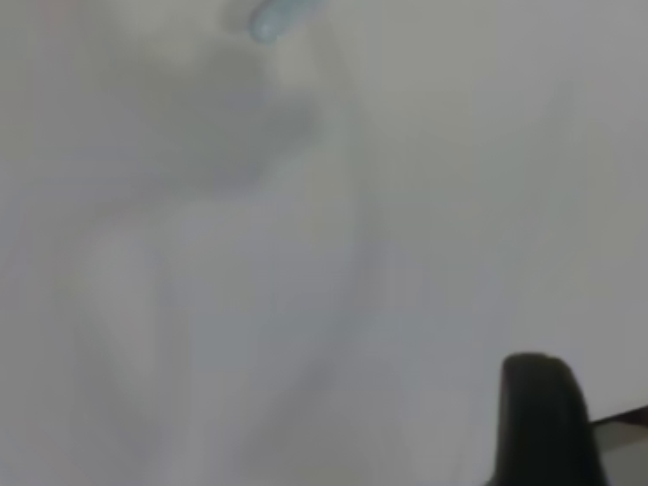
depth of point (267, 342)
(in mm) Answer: 473 millimeters
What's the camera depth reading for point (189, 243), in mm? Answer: 455 millimeters
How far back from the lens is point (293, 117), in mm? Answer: 449 millimeters
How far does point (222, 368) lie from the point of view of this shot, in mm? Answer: 473 millimeters
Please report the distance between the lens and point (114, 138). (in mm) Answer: 438 millimeters
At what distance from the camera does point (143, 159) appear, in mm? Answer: 443 millimeters
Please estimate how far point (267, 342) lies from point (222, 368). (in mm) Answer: 23 millimeters
